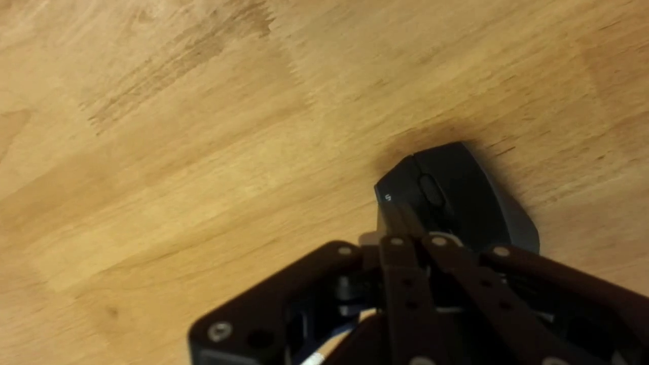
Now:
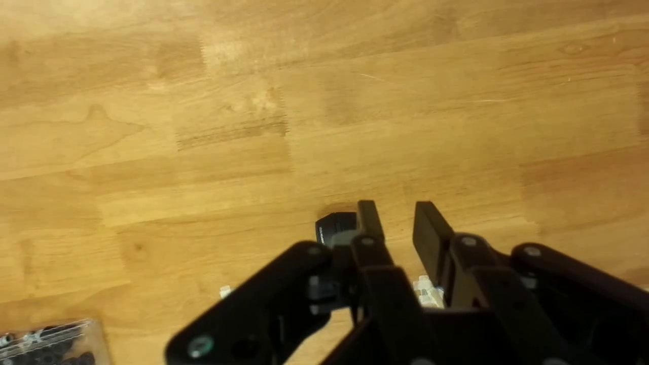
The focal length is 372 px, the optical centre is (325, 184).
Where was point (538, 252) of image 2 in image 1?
on the gripper
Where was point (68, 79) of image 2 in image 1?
out of view
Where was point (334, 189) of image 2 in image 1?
[411, 114]
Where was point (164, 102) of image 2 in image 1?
[36, 53]
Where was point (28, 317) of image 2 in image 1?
out of view
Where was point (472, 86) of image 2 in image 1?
out of view
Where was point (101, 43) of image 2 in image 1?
out of view
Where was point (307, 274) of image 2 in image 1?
on the gripper
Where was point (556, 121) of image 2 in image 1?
out of view
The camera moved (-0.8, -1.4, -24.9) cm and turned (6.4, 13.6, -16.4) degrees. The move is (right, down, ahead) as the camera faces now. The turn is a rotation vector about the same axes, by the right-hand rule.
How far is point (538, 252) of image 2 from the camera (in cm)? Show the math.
In image 1: it moves with the camera, so can't triangulate
Depth by eye ≈ 11.9 cm
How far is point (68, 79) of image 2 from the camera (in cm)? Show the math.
In image 1: out of view, so can't triangulate
Depth by eye ≈ 43.6 cm
